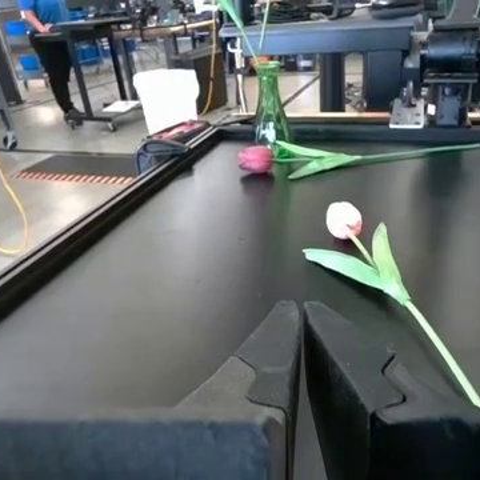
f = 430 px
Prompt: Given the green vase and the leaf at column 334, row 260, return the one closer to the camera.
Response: The nearer one is the leaf.

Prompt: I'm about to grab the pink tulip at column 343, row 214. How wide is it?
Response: Roughly 1.3 in.

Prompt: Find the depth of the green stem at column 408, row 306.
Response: I'd estimate 12.0 in.

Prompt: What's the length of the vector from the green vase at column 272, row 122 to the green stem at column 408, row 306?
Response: Looks like 15.1 in.

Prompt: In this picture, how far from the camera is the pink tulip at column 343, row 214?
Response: Depth: 16.0 in.

